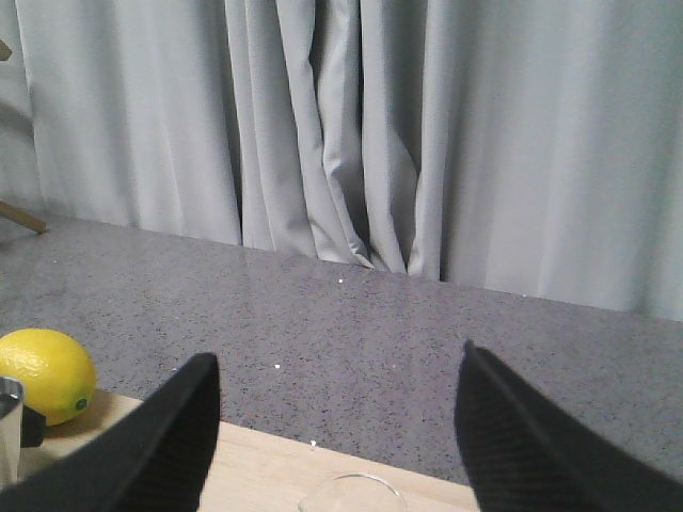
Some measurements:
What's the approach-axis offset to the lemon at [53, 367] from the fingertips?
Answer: 0.212 m
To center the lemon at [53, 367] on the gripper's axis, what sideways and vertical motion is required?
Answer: left by 0.197 m / down by 0.134 m
